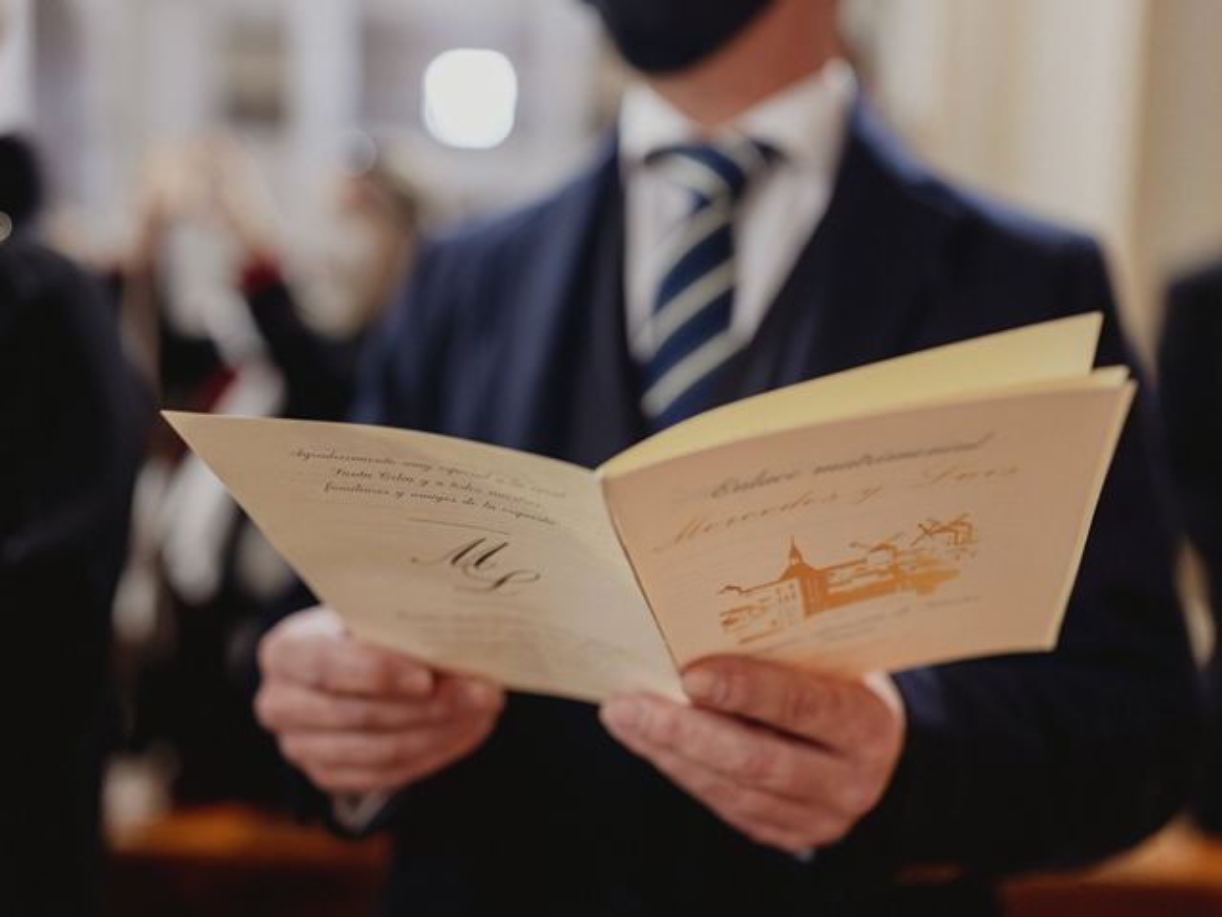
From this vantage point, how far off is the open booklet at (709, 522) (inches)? Roughly 24.7 in.
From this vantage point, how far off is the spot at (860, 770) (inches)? Roughly 27.8 in.
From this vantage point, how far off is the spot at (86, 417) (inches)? Roughly 31.1 in.
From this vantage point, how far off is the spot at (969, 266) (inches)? Roughly 32.2 in.
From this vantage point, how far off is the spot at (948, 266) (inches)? Roughly 32.1 in.
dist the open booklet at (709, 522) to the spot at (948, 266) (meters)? Roughly 0.232 m.
